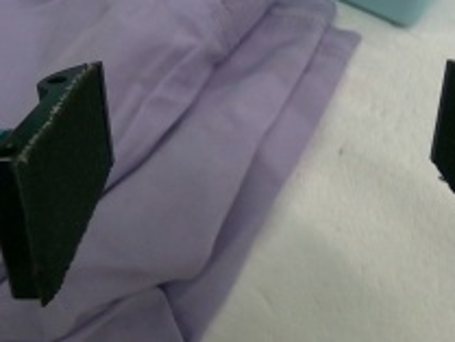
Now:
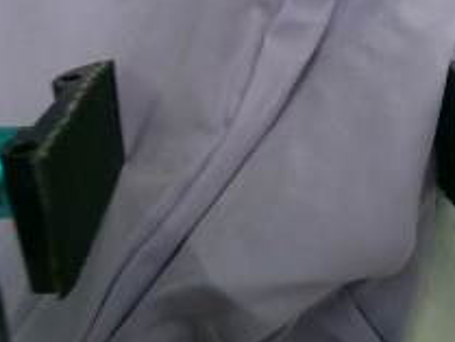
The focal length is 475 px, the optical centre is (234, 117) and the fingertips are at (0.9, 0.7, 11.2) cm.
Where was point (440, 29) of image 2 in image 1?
[258, 123]
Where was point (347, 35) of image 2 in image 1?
[195, 115]
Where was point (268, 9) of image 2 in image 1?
[146, 86]
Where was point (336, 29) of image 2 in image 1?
[195, 110]
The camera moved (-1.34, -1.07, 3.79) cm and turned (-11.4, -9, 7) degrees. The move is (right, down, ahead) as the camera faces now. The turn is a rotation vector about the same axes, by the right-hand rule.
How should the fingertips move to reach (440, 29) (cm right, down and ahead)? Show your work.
Same point in image 1: (258, 123)
Lens distortion: small
Without the rotation = (258, 123) rotated by (11.4, 9, -7) degrees = (330, 19)
Shift in x = 330 − 440 = -110 px
Pixels from centre = 330 − 234 = 96 px
Depth = (focal length × move right − pixels from centre × move ahead) ÷ shift = (475 × (-1.34) − 96 × 3.79) ÷ (-110) = (-636.5 − 363.84) ÷ (-110) = -1000.34 ÷ (-110) = 9.1 cm
Right of the camera = (x − centre x) × depth ÷ focal length = (440 − 234) × 9.1 ÷ 475 = 3.9 cm
Down from the camera = (y − centre y) × depth ÷ focal length = (29 − 117) × 9.1 ÷ 475 = -1.7 cm
From the fingertips = (right, down, depth) − fingertips = (3.9, -1.7, 9.1) − (0.9, 0.7, 11.2) = (3.0, -2.4, -2.1) cm
Would closing now pinch that exact spot? no
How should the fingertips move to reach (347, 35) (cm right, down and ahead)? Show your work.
Same point in image 1: (195, 115)
Lens distortion: small
Without the rotation = (195, 115) rotated by (11.4, 9, -7) degrees = (264, 20)
Shift in x = 264 − 347 = -83 px
Pixels from centre = 264 − 234 = 30 px
Depth = (focal length × move right − pixels from centre × move ahead) ÷ shift = (475 × (-1.34) − 30 × 3.79) ÷ (-83) = (-636.5 − 113.7) ÷ (-83) = -750.2 ÷ (-83) = 9.0 cm
Right of the camera = (x − centre x) × depth ÷ focal length = (347 − 234) × 9.0 ÷ 475 = 2.1 cm
Down from the camera = (y − centre y) × depth ÷ focal length = (35 − 117) × 9.0 ÷ 475 = -1.6 cm
From the fingertips = (right, down, depth) − fingertips = (2.1, -1.6, 9.0) − (0.9, 0.7, 11.2) = (1.2, -2.3, -2.2) cm
Would closing now pinch that exact spot? no
